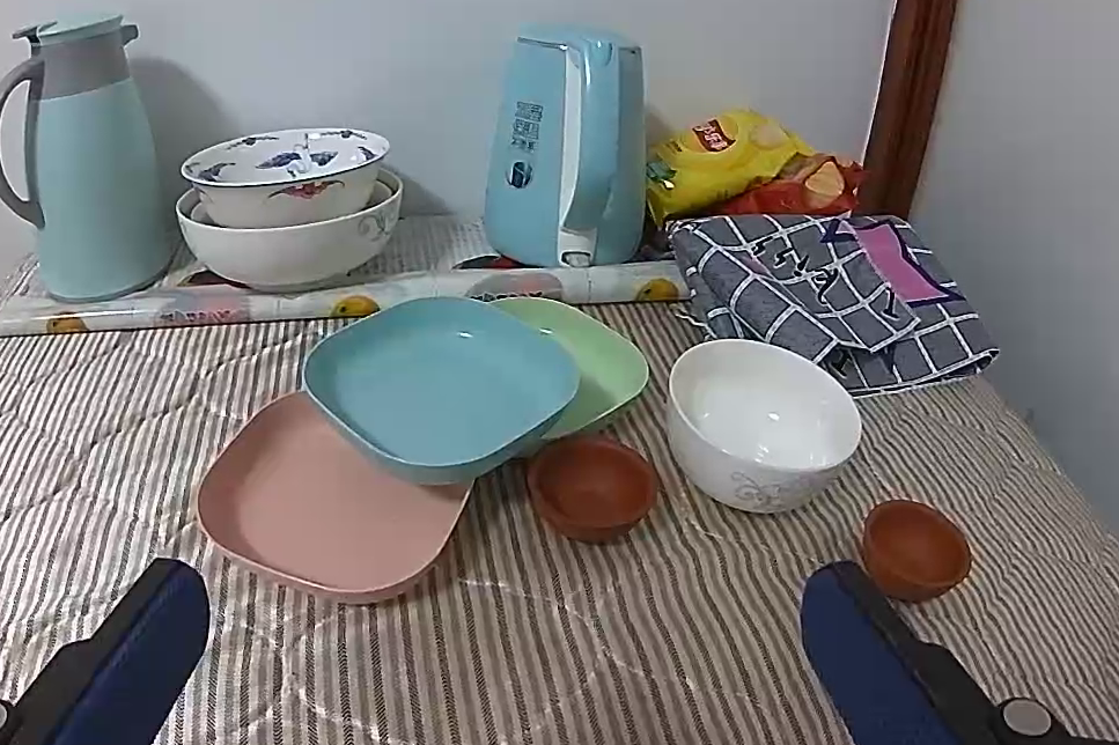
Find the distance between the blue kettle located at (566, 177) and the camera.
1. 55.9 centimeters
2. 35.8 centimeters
1.
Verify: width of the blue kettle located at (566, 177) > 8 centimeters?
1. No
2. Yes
2.
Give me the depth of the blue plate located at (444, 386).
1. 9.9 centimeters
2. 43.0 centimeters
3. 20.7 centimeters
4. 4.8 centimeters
2.
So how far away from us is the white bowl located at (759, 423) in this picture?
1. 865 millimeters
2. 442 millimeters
2.
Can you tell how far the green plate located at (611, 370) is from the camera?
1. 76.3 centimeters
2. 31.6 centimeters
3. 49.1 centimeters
3.
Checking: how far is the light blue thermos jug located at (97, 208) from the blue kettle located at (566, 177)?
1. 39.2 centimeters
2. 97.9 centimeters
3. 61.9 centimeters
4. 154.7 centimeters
1.
